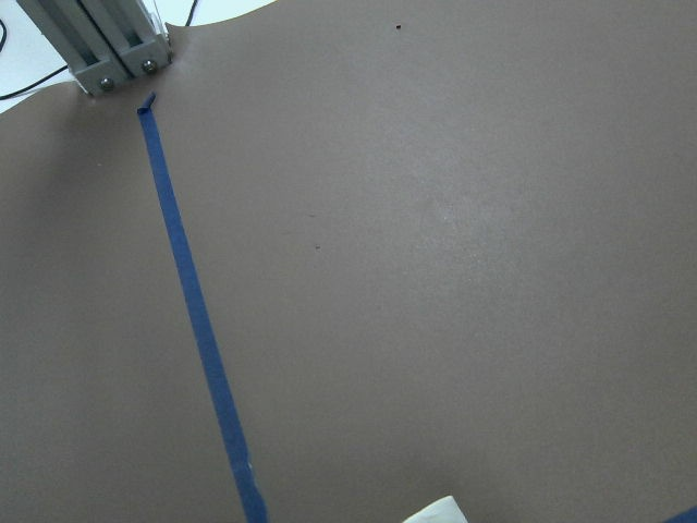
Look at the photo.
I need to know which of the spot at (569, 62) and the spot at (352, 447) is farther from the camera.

The spot at (569, 62)

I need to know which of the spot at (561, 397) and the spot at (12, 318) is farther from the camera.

The spot at (12, 318)

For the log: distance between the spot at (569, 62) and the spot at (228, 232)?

0.235 m

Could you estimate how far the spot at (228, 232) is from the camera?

0.299 m

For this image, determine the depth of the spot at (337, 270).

0.276 m

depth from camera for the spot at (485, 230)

0.272 m

